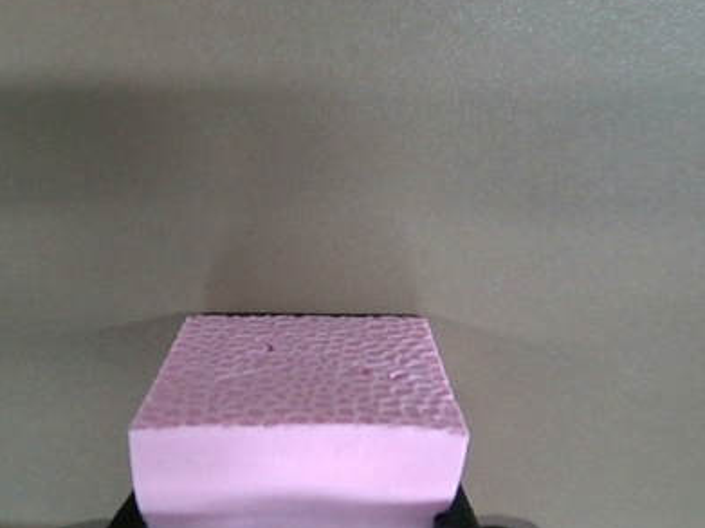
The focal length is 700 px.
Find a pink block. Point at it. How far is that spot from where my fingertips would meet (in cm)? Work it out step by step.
Where the fingertips would meet: pixel (302, 478), depth ≈ 16.4 cm
Pink block: pixel (298, 442), depth ≈ 12.1 cm
Ahead = object depth - fingertip depth = 12.1 - 16.4 = -4.3 cm
Right of the fingertips ≈ 0.2 cm
Down from the fingertips ≈ -2.2 cm
Total distance = sqrt(ahead^2 + right^2 + down^2) = sqrt((-4.3)^2 + 0.2^2 + (-2.2)^2) = 4.8 cm
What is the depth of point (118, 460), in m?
0.19
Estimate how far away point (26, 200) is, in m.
0.17
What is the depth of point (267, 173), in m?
0.17
